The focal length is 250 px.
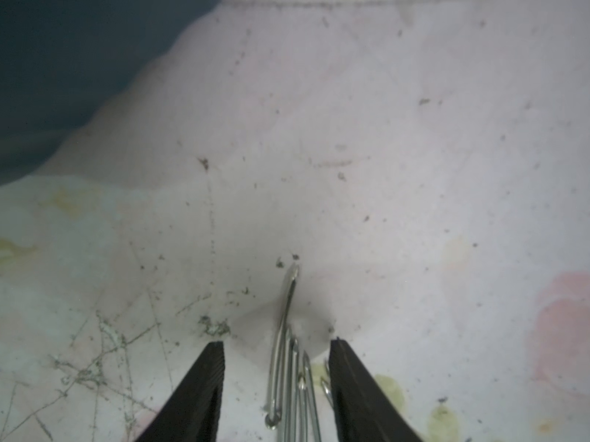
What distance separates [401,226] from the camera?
3.56 inches

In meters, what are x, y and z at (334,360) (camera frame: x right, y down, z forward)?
(0.015, 0.050, 0.098)

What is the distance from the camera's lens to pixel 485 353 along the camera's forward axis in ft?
0.358

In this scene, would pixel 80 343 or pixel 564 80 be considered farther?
pixel 80 343

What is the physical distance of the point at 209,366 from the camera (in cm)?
7.8

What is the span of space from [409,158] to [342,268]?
0.138 ft

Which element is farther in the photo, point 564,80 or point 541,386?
point 541,386

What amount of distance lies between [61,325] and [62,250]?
3.5 cm

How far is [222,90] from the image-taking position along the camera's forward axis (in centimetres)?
7.4

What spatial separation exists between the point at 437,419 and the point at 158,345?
129mm

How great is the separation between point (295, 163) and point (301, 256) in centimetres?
3.2

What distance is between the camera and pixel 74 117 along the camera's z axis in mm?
73

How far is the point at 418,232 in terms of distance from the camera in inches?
3.59

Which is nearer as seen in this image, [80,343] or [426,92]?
[426,92]

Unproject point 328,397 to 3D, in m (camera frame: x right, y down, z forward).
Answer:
(0.014, 0.074, 0.114)

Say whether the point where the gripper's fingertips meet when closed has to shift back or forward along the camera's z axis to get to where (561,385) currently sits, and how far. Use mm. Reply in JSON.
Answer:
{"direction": "forward", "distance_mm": 19}

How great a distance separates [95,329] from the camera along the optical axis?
10.1 centimetres

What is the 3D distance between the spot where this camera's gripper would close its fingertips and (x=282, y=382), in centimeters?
2.3

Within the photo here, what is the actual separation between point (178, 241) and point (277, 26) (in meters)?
0.073

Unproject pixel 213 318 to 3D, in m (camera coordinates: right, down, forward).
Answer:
(-0.034, 0.037, 0.100)

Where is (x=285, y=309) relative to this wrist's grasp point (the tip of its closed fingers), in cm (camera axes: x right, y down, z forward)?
(0.3, -1.5, 0.4)

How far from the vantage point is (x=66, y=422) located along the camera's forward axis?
0.118 metres

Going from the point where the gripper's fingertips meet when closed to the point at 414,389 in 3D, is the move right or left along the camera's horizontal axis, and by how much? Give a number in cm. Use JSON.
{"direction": "right", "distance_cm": 5.9}

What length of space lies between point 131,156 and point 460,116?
4.18 inches

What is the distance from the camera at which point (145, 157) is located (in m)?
0.080
